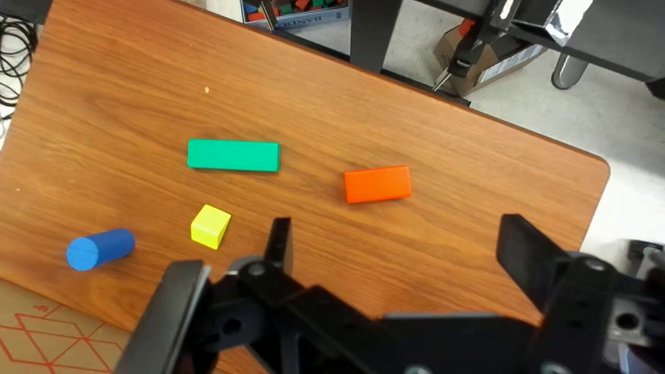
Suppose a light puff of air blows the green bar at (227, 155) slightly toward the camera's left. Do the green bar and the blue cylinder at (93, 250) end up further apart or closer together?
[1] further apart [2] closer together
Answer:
2
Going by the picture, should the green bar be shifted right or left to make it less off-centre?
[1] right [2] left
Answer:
1
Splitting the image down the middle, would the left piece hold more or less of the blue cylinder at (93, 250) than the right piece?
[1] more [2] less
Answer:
1
